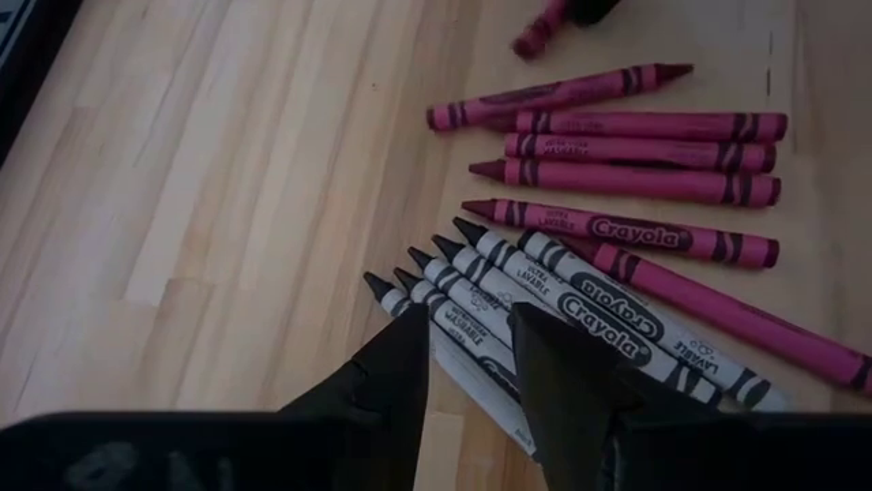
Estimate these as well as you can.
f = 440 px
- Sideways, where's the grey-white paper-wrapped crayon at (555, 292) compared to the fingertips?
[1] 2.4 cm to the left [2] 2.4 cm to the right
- 2
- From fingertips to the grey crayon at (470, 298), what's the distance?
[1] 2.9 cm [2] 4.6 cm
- 1
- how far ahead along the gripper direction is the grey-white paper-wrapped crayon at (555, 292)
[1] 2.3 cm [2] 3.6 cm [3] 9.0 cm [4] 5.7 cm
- 1
